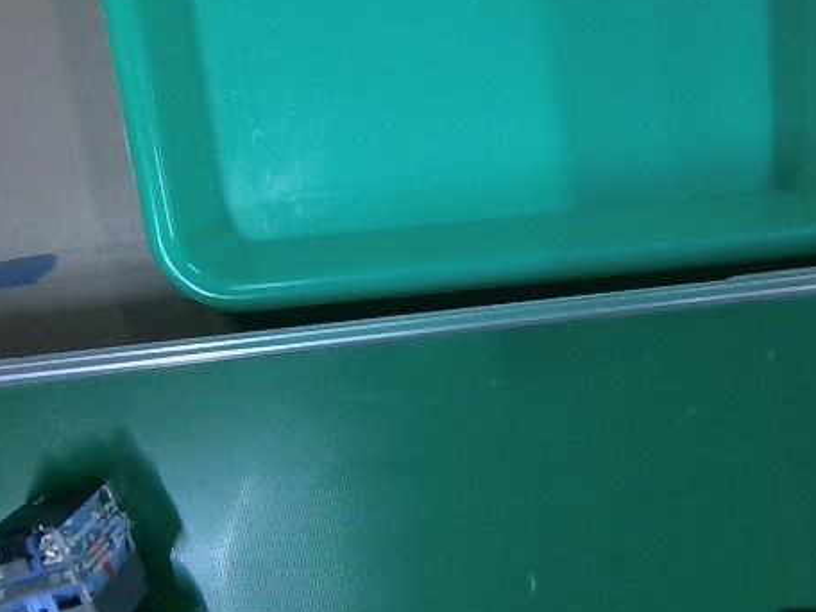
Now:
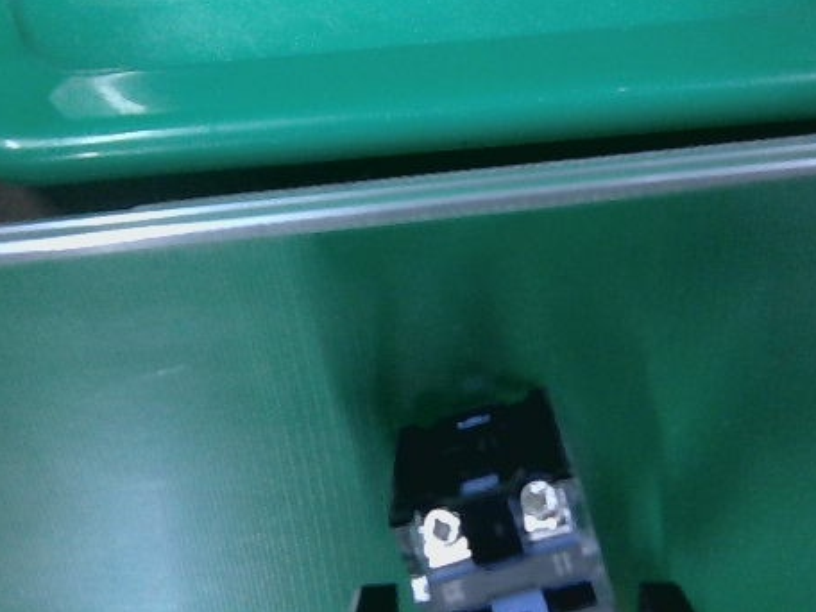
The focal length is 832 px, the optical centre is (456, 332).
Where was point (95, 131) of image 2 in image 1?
[276, 280]
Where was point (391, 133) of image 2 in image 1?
[456, 279]
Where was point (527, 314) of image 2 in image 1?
[540, 388]
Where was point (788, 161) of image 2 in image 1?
[687, 300]
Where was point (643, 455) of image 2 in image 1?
[613, 475]
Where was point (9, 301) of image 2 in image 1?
[245, 382]
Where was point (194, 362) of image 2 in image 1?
[346, 418]
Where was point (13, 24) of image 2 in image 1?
[223, 213]
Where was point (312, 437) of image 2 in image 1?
[413, 463]
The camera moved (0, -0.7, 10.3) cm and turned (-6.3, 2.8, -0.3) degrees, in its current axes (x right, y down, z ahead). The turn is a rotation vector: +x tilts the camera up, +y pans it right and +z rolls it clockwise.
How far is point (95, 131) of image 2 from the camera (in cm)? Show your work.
Same point in image 1: (276, 280)
Lens distortion: small
Corrected for the turn = (276, 280) rotated by (6.3, -2.8, 0.3) degrees = (231, 185)
Disparity in x = 231 − 95 = 136 px
Pixels from centre = 231 − 456 = -225 px
Depth = (focal length × move right − pixels from centre × move ahead) / disparity = (832 × 0 − (-225) × 10.3) / 136 = (0 − (-2317.5)) / 136 = 2317.5 / 136 = 17.0 cm
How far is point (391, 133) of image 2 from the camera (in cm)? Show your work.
Same point in image 1: (456, 279)
Lens distortion: small
Corrected for the turn = (456, 279) rotated by (6.3, -2.8, 0.3) degrees = (416, 186)
Disparity in y = 186 − 133 = 53 px
Pixels from centre = 186 − 332 = -146 px
Depth = (focal length × move down − pixels from centre × move ahead) / disparity = (832 × (-0.7) − (-146) × 10.3) / 53 = (-582.4 − (-1503.8)) / 53 = 921.4 / 53 = 17.4 cm
